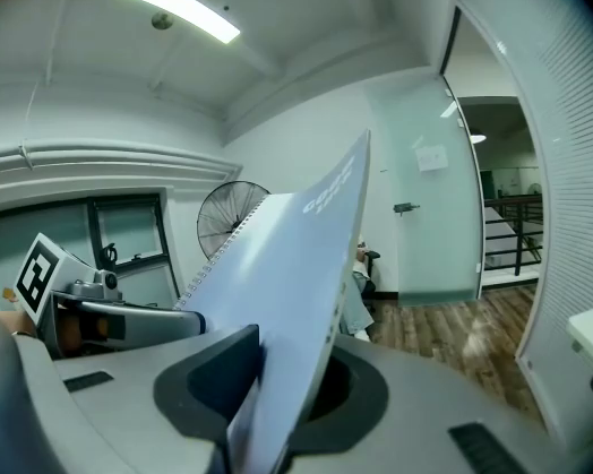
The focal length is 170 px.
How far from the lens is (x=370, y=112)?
1.503 m

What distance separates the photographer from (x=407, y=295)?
1563 millimetres

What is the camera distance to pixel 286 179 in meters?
2.073

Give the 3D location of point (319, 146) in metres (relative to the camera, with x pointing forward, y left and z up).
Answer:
(1.823, -0.277, 1.025)

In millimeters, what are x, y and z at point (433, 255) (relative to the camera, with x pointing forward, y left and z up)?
(1416, -1315, -161)

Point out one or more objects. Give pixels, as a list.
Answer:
- notebook [293, 286]

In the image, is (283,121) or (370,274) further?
(283,121)

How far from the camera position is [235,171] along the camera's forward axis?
242.9 cm

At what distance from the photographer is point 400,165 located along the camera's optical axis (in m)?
1.461

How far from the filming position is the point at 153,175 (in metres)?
1.560

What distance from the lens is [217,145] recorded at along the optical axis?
2.395m

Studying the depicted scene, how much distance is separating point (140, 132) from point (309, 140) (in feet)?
6.713

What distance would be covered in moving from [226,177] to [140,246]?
1.620 metres

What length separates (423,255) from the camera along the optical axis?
1.461m

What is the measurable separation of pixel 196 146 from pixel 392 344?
10.517ft

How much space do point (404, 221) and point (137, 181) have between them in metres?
2.836

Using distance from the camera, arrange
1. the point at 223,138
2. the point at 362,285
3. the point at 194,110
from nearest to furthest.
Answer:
the point at 362,285 < the point at 194,110 < the point at 223,138
